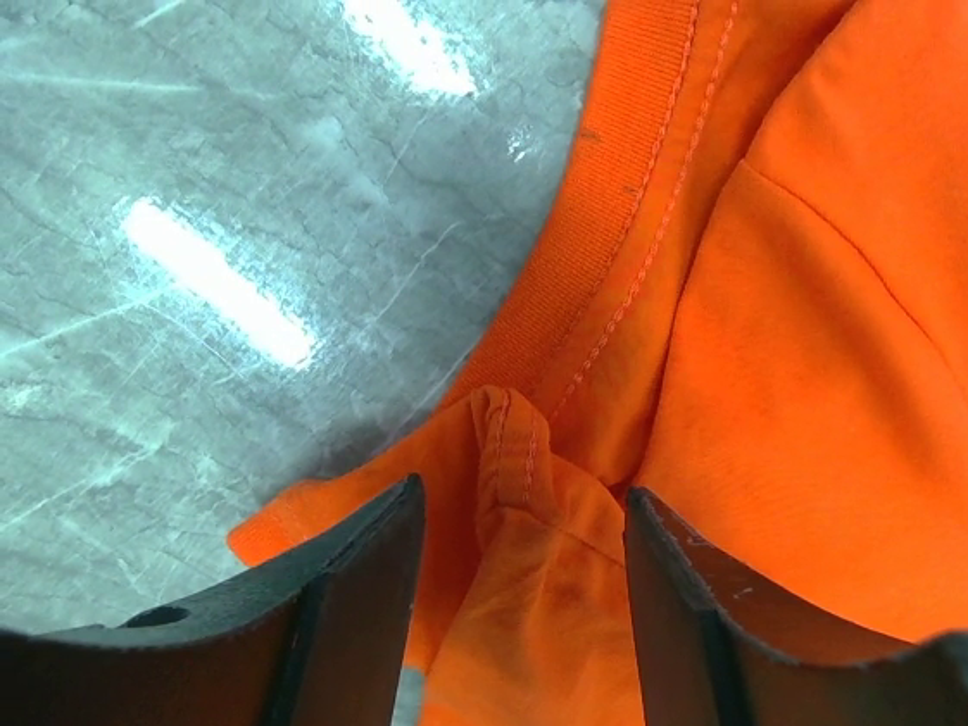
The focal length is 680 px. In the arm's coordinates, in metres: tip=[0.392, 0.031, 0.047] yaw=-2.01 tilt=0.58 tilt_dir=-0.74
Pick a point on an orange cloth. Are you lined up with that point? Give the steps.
Orange cloth: at (803, 309)
Spot straight below the gripper: (517, 483)
Error right in the picture ≈ 0.077 m
Error up in the picture ≈ 0.036 m
Picture right, in the arm's axes = (cos(yaw), sin(yaw)) = (cos(-2.01), sin(-2.01)) = (-0.425, -0.905)
Picture up, in the arm's axes = (-sin(yaw), cos(yaw)) = (0.905, -0.425)
Move = error right × picture right + error up × picture up = 0.077 × (-0.425, -0.905) + 0.036 × (0.905, -0.425) = (0.000, -0.085) m
Goal = tip + move = (0.392, 0.031) + (0.000, -0.085) = (0.392, -0.054) m
Distance to move = √(0.000² + (-0.085)²) = 0.085 m
Lined up (within 0.02 m)? 0.085 ≥ 0.02, so no
